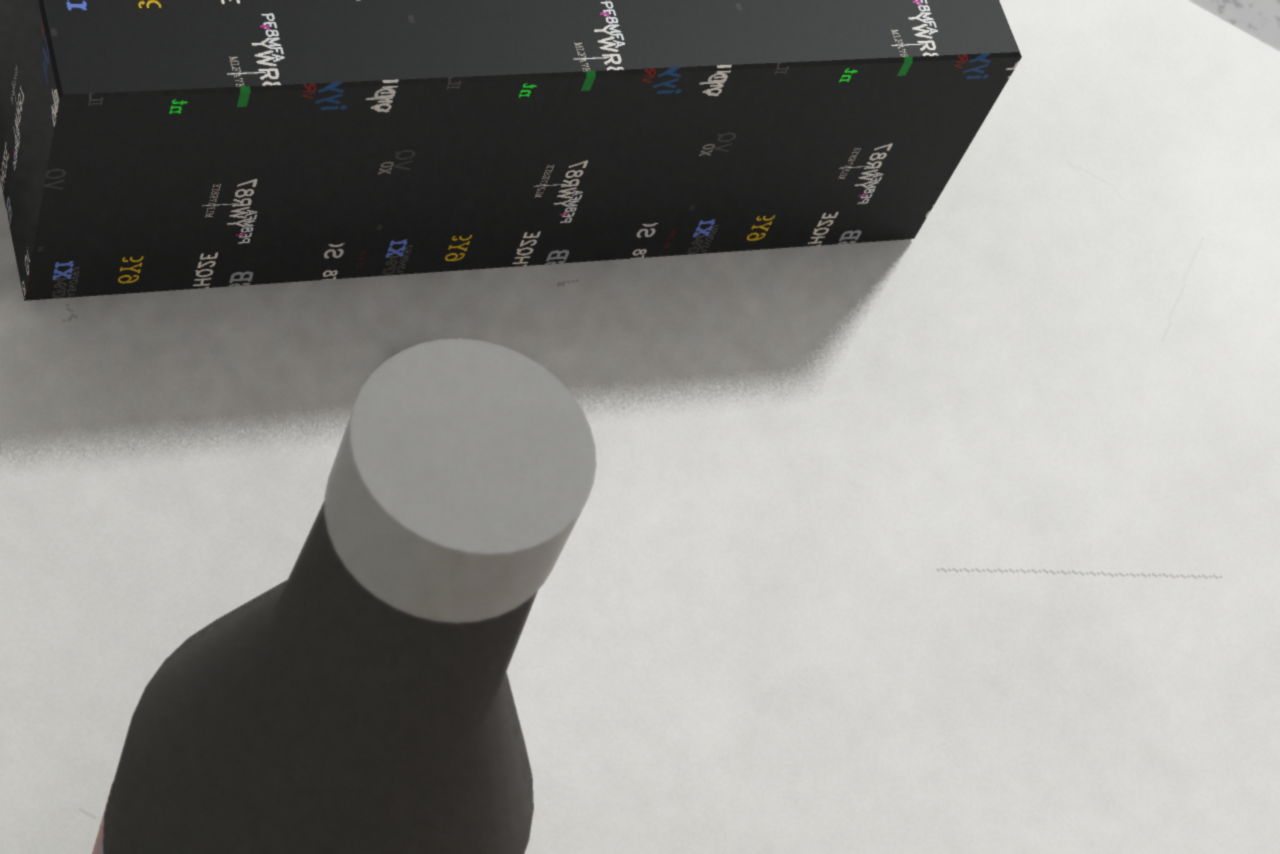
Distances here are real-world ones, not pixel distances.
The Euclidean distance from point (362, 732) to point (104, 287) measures 262 mm.
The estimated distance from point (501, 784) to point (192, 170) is 223 mm.
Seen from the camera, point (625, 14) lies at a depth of 615 mm.
